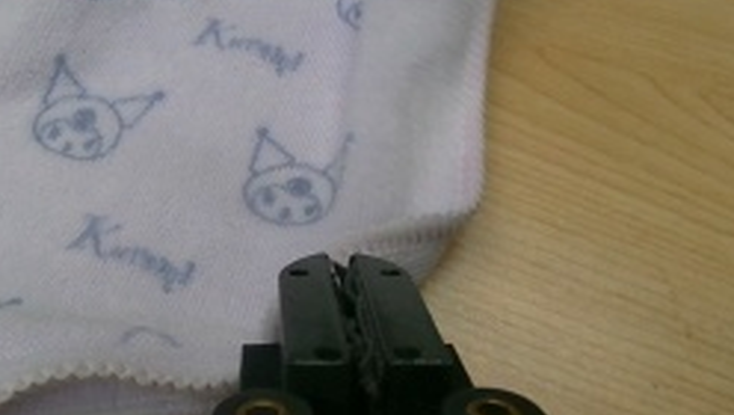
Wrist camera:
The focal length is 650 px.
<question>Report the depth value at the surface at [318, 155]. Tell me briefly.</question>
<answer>The surface at [318, 155] has a depth from the camera of 146 millimetres.</answer>
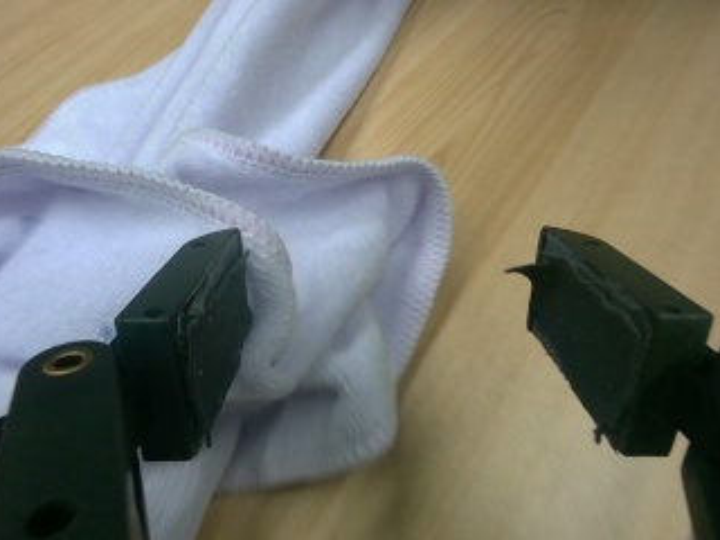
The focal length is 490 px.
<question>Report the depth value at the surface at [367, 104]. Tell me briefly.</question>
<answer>The surface at [367, 104] has a depth from the camera of 223 millimetres.</answer>
